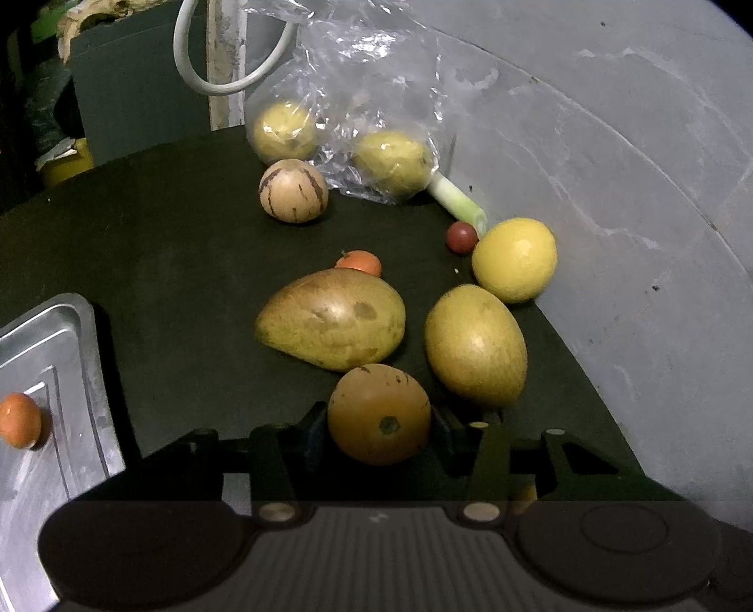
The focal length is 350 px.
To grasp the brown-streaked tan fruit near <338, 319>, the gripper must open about 2.6 inches.
